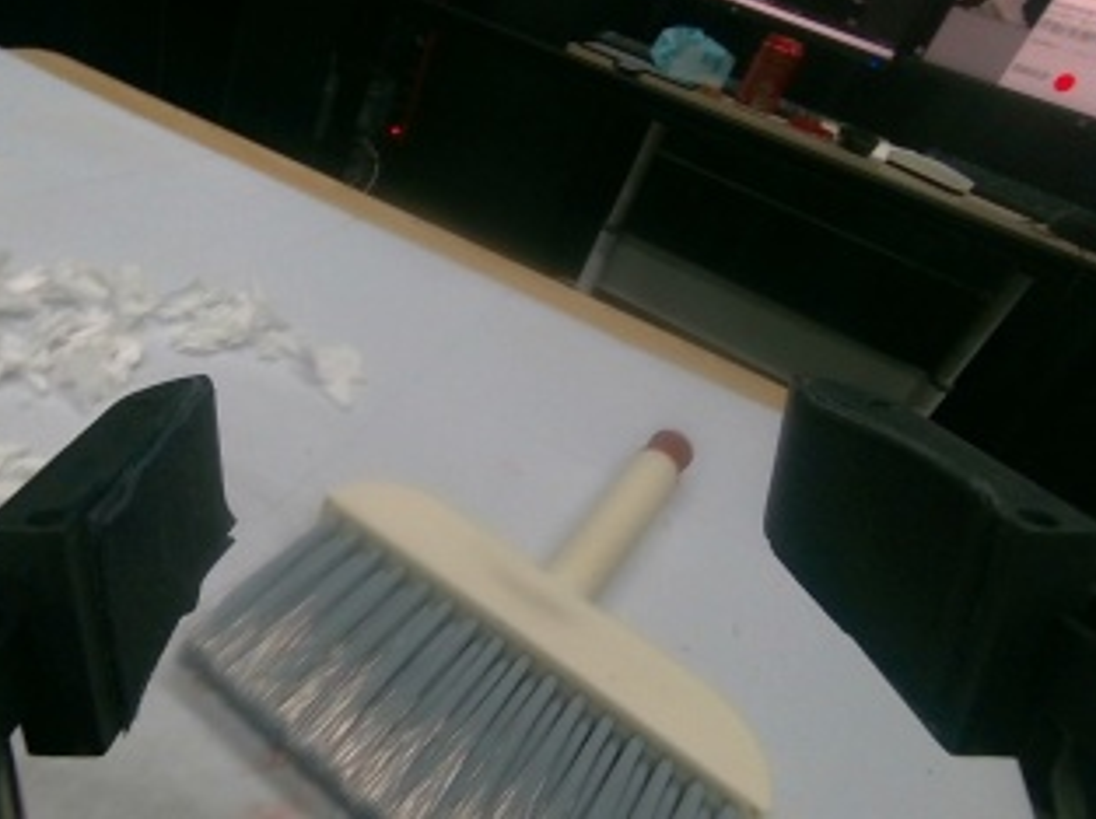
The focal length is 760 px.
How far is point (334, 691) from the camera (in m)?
0.222
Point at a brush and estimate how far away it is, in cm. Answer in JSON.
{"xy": [418, 659], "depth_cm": 24.1}
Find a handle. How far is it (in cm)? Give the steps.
Position in the image: (621, 516)
Endpoints: (603, 494), (647, 529)
Apparent size = sqrt((647 - 603)^2 + (529 - 494)^2) = 56 px
Real size: about 2.4 cm
Distance = focal length * real size / apparent size = 760 * 2.4 / 56 = 32.6 cm
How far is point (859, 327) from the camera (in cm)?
158.9
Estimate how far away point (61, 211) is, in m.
0.412
